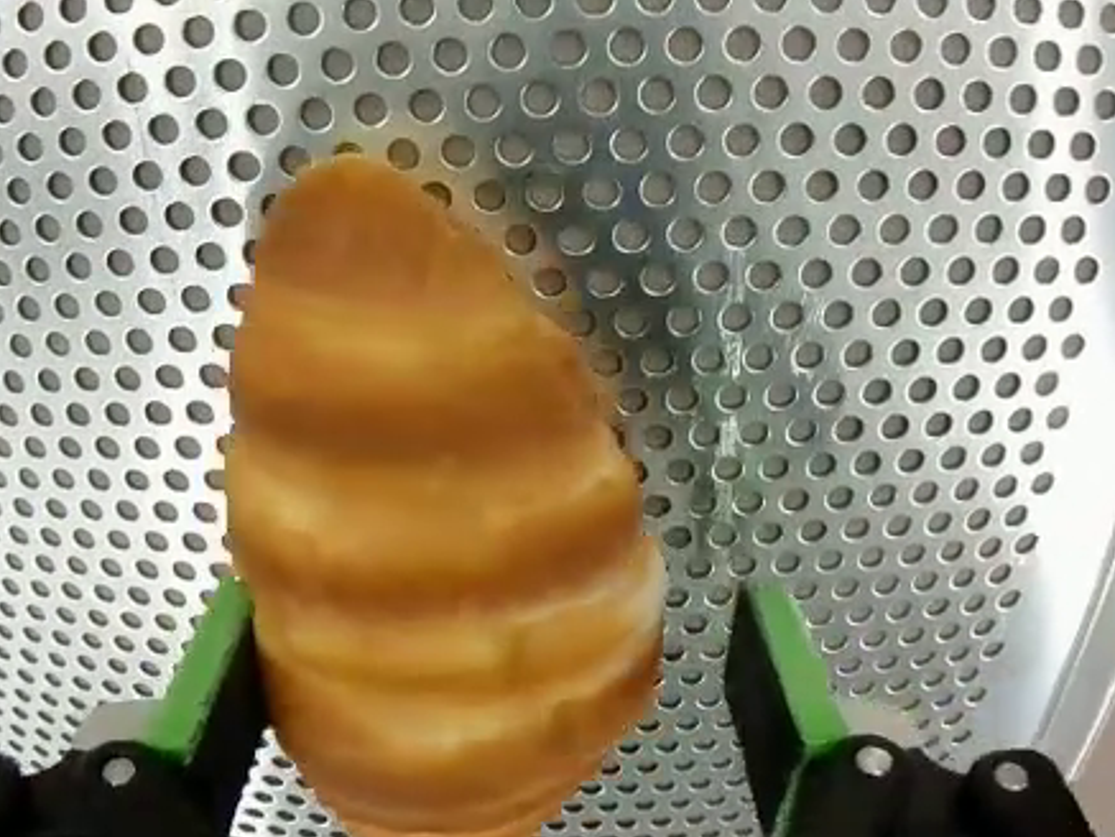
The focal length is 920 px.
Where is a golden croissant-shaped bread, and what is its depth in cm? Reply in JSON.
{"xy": [452, 572], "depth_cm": 11.0}
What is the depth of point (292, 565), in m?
0.111
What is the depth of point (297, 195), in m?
0.113
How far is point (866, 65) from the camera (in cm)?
12.0
